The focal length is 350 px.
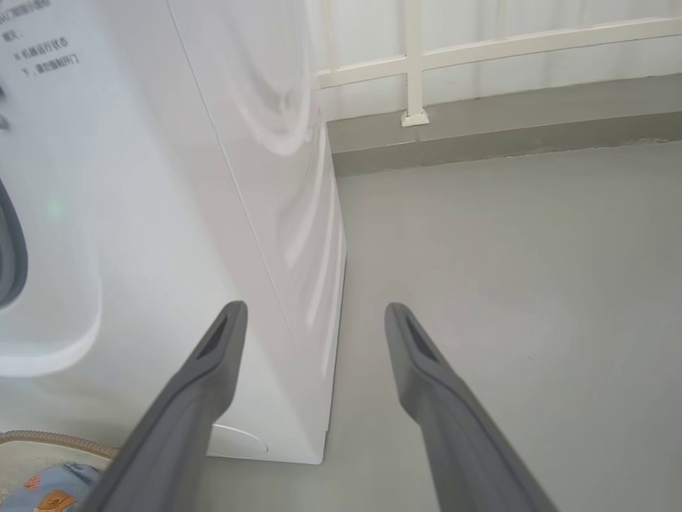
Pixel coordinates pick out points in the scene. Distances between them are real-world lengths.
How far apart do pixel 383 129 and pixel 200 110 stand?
84.3 centimetres

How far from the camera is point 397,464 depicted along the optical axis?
41.3cm

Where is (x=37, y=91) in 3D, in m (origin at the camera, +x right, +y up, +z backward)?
(-0.127, 0.069, -0.129)

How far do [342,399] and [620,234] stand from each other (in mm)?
571

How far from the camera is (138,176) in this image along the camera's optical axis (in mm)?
154

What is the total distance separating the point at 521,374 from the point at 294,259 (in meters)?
0.36

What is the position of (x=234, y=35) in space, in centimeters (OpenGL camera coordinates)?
(-6.9, 14.2, -21.6)

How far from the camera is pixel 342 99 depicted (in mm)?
958

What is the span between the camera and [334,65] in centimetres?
85.6

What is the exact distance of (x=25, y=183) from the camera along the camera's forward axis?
0.597ft

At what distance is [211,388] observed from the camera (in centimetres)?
6.9

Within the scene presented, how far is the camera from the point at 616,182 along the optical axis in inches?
30.36

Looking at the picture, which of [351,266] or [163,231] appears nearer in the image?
[163,231]

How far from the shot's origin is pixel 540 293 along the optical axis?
0.58 m

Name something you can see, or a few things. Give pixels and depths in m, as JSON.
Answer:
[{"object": "white railing", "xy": [491, 49], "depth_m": 0.813}]

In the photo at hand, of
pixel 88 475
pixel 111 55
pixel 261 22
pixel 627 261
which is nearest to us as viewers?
pixel 111 55

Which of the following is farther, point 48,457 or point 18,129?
point 48,457

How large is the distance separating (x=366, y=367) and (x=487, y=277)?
26.7 cm
